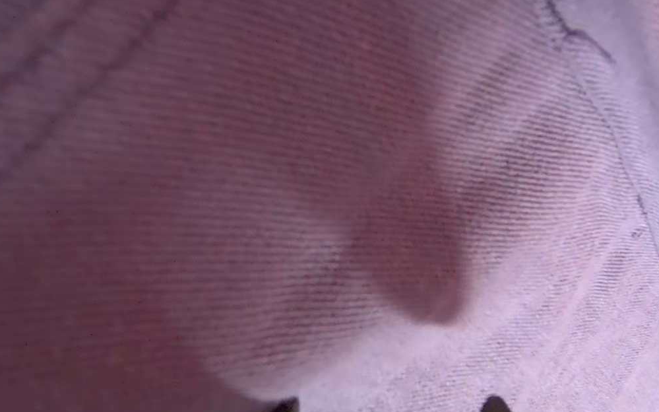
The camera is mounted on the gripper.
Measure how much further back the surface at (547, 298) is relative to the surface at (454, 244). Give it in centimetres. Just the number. 2.8
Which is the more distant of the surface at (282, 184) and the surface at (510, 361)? surface at (510, 361)
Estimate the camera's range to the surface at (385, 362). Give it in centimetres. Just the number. 10.5
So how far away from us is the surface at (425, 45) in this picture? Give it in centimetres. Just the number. 7.8
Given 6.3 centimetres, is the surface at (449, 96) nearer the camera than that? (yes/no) No
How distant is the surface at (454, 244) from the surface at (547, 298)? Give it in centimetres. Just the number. 4.9
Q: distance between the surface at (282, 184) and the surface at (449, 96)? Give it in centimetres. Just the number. 3.7
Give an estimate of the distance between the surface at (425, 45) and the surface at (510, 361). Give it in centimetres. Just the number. 9.8
